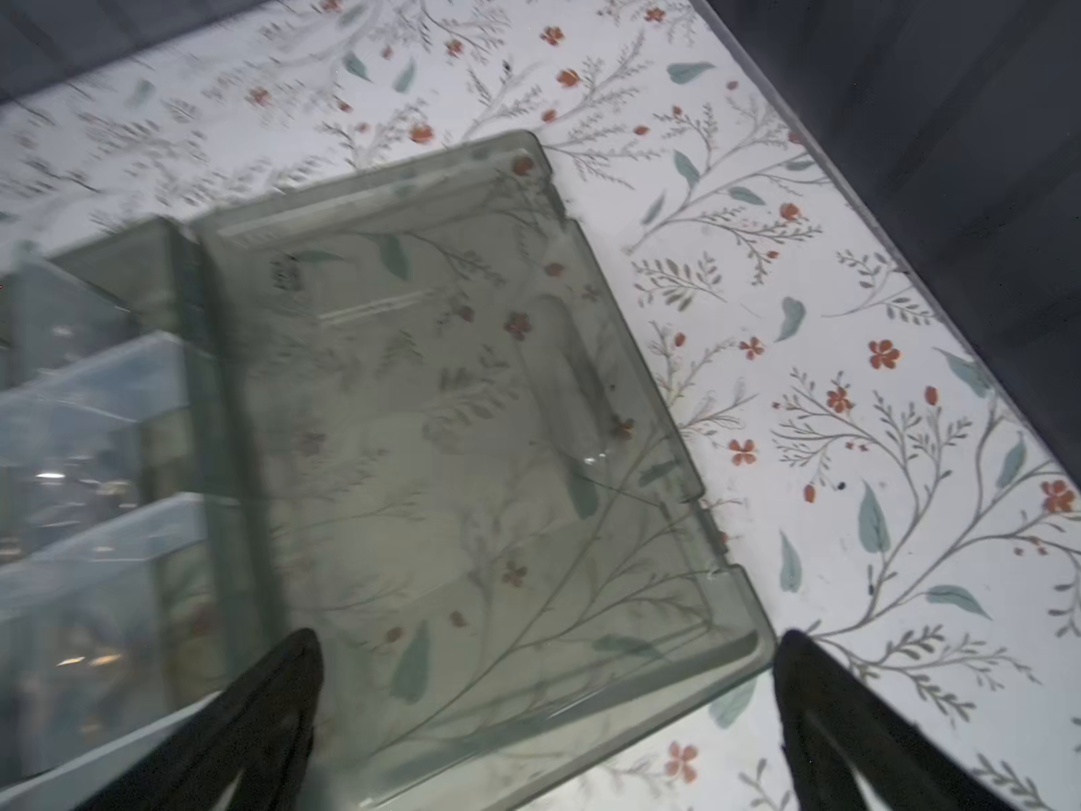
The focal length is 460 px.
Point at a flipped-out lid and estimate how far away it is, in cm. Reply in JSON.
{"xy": [529, 606], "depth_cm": 21.7}
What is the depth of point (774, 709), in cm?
19.9
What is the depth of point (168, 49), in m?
0.35
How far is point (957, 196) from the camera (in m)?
0.26
